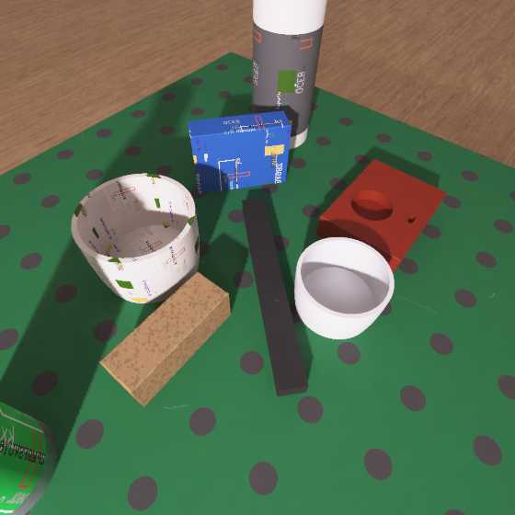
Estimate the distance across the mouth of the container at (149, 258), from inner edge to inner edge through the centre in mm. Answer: 75
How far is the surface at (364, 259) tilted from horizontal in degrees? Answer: 87
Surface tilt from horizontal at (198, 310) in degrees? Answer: 0
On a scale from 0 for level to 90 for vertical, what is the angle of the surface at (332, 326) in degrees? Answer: 86
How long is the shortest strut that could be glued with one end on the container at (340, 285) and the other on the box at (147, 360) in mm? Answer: 46
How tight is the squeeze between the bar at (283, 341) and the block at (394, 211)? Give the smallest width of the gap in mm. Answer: 40
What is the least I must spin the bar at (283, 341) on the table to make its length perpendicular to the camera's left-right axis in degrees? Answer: 11
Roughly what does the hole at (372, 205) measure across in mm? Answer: 35
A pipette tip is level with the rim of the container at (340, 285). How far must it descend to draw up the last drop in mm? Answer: 31
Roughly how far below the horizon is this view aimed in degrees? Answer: 54
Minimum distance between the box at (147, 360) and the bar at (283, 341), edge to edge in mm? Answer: 23
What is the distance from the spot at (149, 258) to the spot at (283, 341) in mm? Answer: 102
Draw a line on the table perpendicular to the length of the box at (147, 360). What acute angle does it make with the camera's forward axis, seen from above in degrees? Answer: 52
